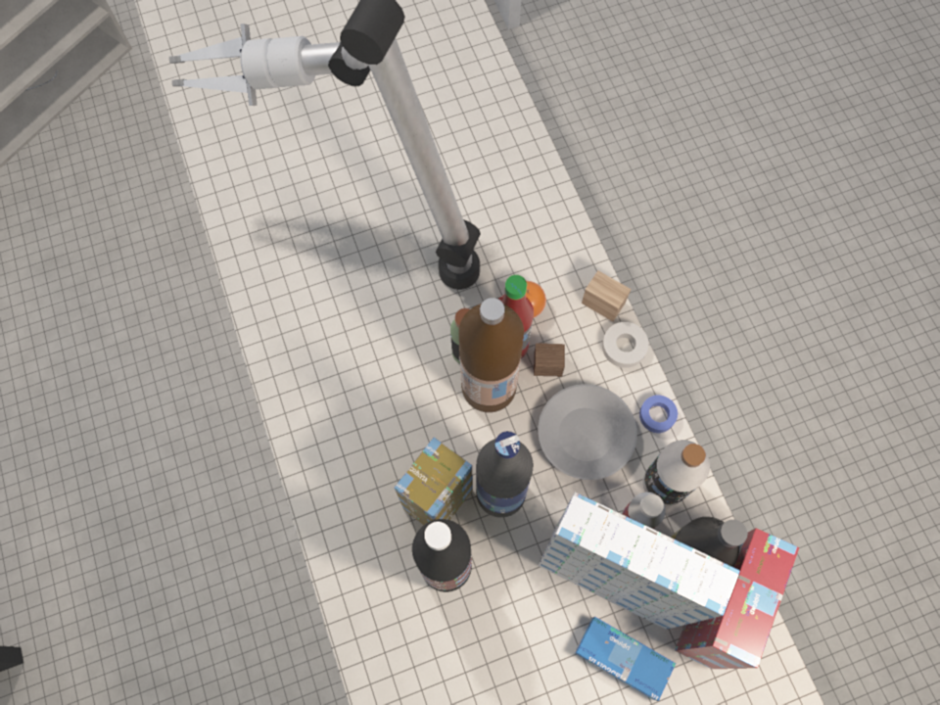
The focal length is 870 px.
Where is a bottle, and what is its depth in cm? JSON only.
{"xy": [503, 475], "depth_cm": 110.8}
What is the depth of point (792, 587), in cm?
188.7
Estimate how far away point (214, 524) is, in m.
1.943
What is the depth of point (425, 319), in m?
1.424
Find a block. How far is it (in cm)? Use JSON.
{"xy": [605, 296], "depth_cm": 137.5}
